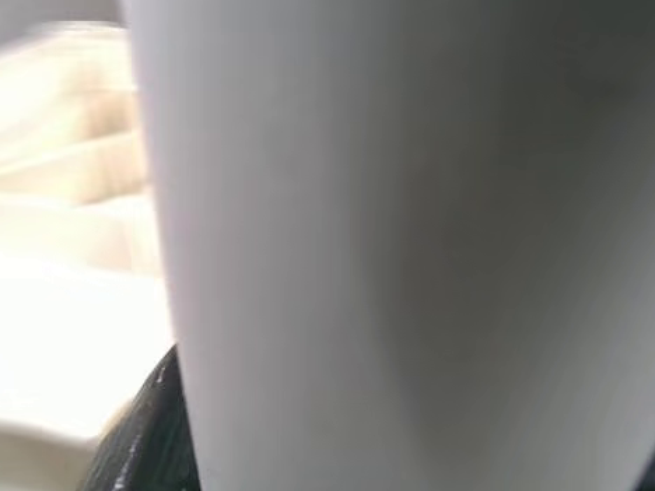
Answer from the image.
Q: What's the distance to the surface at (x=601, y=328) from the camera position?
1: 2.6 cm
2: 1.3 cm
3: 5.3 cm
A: 3
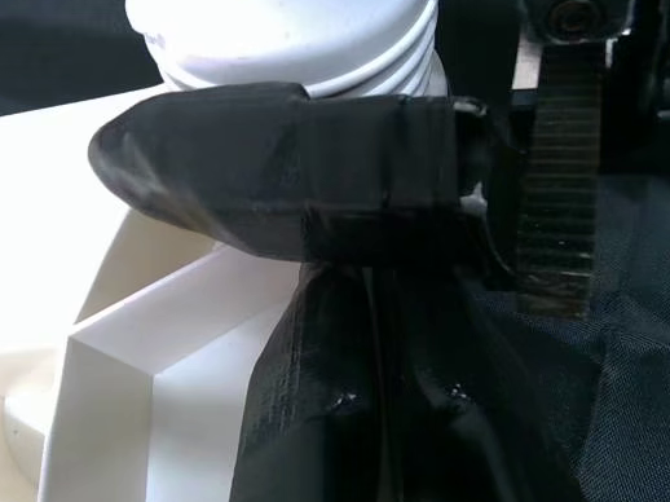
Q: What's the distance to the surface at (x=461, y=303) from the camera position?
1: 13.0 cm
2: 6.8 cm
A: 2
